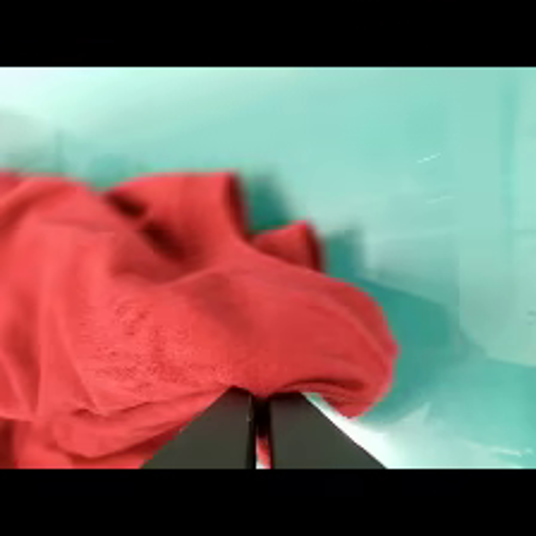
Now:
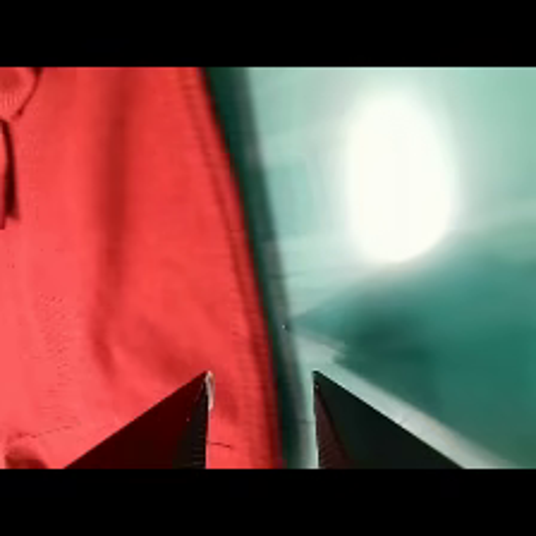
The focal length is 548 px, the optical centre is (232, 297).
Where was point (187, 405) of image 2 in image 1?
on the gripper
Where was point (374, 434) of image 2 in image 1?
on the gripper
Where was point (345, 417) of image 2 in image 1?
on the gripper
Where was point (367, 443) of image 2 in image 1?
on the gripper
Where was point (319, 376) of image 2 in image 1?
on the gripper
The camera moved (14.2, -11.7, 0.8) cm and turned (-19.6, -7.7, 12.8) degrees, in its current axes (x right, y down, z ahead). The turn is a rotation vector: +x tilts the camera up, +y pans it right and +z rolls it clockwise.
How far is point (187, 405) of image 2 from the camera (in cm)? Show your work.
In image 1: it moves with the camera, so can't triangulate
Depth ≈ 16.3 cm
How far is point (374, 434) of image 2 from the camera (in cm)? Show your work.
In image 1: it moves with the camera, so can't triangulate
Depth ≈ 14.0 cm
